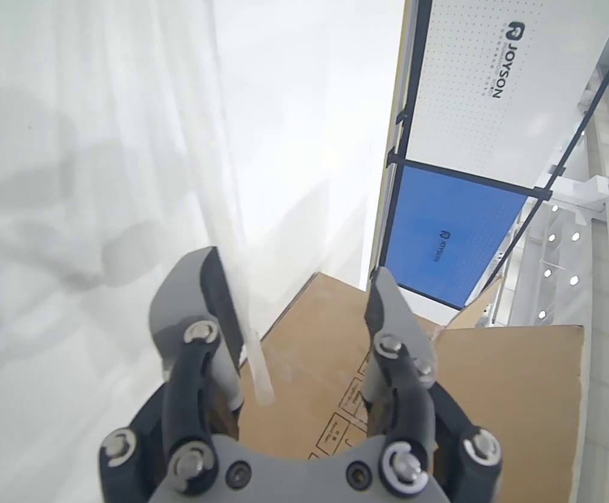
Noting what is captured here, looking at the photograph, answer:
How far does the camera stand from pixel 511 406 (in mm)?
195

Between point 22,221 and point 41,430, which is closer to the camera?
point 22,221

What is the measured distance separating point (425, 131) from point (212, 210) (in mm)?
2303

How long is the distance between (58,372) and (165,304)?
9.7 centimetres

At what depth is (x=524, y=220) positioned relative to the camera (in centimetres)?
210.4

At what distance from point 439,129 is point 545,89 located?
62.8cm

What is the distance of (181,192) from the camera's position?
0.163m

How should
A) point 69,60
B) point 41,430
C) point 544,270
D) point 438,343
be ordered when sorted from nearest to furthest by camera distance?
point 69,60 < point 41,430 < point 438,343 < point 544,270

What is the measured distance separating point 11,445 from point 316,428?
207 mm

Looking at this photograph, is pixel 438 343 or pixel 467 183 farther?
pixel 467 183

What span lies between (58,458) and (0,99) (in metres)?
0.182

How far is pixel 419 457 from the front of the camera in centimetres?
5.9

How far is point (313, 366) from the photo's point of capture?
0.932ft

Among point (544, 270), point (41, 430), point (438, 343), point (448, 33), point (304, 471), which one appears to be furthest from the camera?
point (544, 270)

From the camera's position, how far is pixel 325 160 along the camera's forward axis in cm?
29.3

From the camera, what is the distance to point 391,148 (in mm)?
2358

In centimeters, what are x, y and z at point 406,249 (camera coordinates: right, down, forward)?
(102.1, -2.2, 289.3)

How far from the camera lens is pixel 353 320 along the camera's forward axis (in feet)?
1.044

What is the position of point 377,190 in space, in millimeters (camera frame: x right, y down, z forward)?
(117, -97, 467)

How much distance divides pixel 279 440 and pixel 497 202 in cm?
244.3

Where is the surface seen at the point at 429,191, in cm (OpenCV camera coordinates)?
(102.1, -49.0, 239.2)

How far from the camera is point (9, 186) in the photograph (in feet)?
0.321
